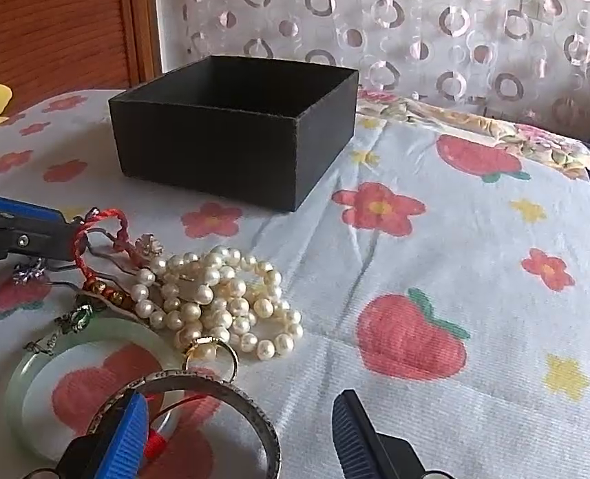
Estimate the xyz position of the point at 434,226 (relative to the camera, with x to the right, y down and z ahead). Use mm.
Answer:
(81, -9, 239)

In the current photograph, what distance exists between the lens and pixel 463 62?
1804 mm

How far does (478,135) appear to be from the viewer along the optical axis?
3.721ft

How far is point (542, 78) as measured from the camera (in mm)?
1685

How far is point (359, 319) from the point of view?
17.7 centimetres

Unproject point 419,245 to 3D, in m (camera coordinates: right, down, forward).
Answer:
(0.068, 0.002, 0.224)

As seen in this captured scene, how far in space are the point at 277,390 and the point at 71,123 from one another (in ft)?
1.170

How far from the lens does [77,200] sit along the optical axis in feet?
0.818

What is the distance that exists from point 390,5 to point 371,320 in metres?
2.006

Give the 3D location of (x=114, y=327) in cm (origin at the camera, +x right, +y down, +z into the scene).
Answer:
(-7.5, 3.6, 16.2)

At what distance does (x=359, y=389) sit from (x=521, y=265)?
131mm

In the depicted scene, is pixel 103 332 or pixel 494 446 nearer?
pixel 494 446

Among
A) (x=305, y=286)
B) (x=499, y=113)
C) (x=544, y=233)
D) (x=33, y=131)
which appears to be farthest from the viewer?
(x=499, y=113)

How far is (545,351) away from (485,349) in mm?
34

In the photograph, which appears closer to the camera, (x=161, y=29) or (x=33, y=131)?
(x=33, y=131)

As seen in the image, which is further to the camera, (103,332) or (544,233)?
(544,233)

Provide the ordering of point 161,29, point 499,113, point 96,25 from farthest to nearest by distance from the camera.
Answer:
point 161,29
point 499,113
point 96,25

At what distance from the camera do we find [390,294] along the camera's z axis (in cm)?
19.1

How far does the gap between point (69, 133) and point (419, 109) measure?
114.2 centimetres

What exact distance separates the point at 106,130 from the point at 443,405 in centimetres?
34.5

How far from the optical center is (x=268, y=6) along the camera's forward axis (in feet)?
6.322

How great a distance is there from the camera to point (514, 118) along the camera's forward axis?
185.3 cm

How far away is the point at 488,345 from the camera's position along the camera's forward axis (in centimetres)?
16.9
